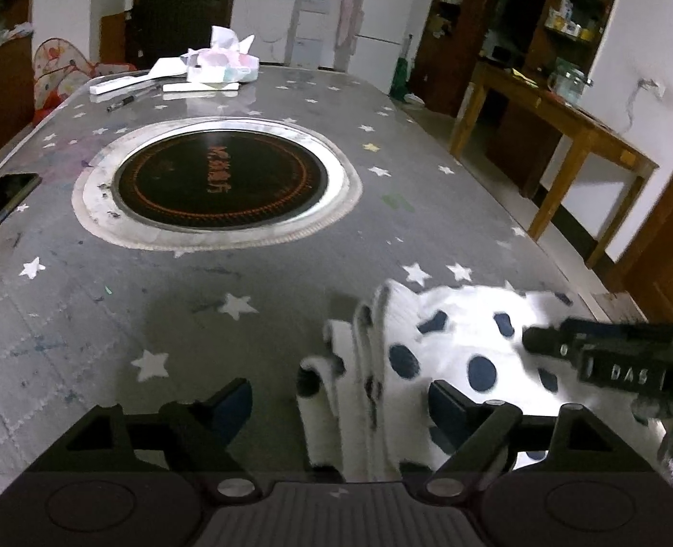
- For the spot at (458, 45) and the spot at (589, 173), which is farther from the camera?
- the spot at (458, 45)
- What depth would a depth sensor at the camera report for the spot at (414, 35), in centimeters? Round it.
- approximately 317 centimeters
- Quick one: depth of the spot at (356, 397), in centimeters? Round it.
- approximately 16 centimeters
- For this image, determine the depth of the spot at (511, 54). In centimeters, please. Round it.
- approximately 315 centimeters
